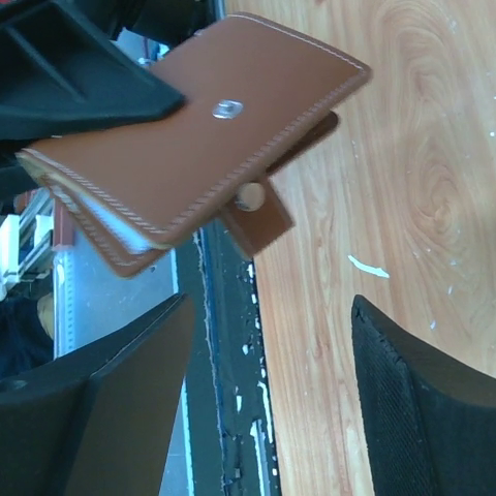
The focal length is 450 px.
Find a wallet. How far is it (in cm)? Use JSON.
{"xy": [151, 178], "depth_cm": 13.7}
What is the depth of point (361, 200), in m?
0.283
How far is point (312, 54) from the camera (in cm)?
16.5
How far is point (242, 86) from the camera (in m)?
0.158
